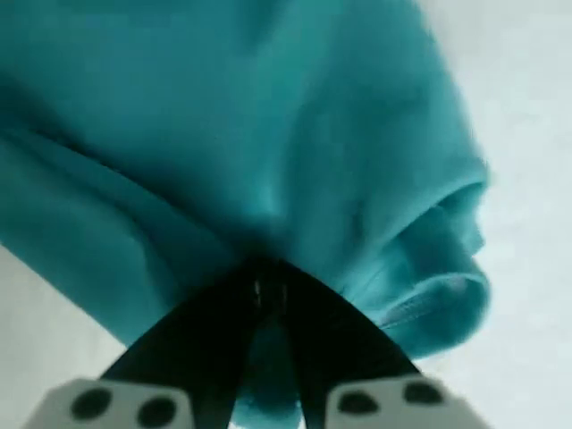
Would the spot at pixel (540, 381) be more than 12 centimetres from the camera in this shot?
yep

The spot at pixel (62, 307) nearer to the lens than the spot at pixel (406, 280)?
nope

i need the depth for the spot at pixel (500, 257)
~15.5 centimetres

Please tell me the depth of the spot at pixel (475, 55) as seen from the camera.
~12.9 centimetres

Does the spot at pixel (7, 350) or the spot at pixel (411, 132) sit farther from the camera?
the spot at pixel (7, 350)

